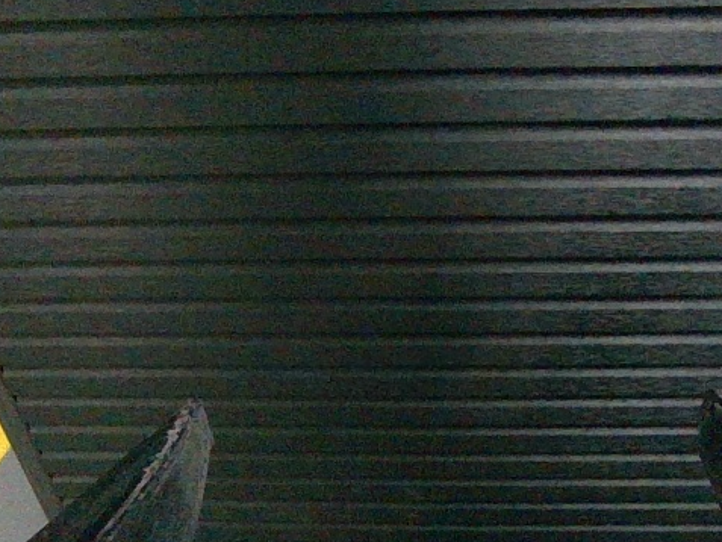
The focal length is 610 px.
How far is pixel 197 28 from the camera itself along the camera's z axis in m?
0.263

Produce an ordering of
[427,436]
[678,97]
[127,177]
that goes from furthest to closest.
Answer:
[427,436]
[127,177]
[678,97]

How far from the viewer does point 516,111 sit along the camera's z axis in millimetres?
269

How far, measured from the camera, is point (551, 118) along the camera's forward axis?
0.269 metres

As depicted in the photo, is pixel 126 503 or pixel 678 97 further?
pixel 678 97

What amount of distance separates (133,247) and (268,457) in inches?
6.64

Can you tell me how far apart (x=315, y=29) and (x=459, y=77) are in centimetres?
6.5

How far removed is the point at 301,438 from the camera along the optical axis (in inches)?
15.48

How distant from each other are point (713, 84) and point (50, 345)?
0.376m

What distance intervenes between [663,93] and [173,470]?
0.851 ft

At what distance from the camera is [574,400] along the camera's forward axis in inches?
13.99

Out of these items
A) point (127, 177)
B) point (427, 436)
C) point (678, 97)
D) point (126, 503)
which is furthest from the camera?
point (427, 436)

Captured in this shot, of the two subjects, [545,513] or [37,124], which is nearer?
[37,124]

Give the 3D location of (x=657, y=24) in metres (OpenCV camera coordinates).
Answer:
(0.125, -0.104, 0.246)

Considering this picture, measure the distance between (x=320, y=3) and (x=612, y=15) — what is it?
0.402 feet

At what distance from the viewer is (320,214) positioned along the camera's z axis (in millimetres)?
306

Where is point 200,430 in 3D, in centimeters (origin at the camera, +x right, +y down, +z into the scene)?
(-2.5, 2.5, 9.6)

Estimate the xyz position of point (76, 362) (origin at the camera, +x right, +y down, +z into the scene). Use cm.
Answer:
(-17.0, 5.5, 37.2)

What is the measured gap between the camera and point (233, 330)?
0.351 metres

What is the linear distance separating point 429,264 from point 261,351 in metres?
0.114

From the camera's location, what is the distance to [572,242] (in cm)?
30.3

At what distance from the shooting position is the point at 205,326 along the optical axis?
1.148 ft

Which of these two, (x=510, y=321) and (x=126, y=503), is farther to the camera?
(x=510, y=321)
